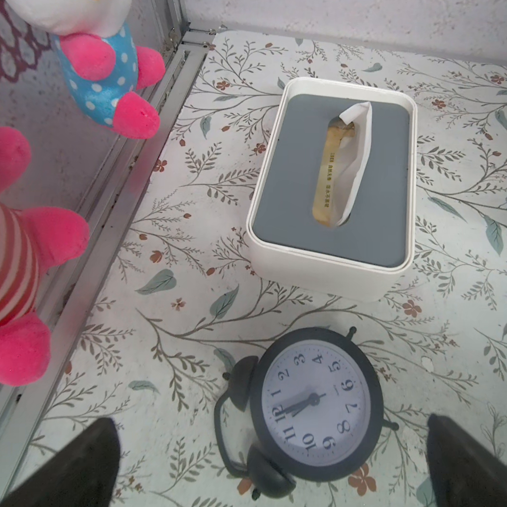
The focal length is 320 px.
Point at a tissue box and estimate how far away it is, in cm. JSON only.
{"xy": [349, 260], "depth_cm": 22.1}
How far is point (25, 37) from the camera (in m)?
0.266
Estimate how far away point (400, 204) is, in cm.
24.4
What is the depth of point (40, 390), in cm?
24.3
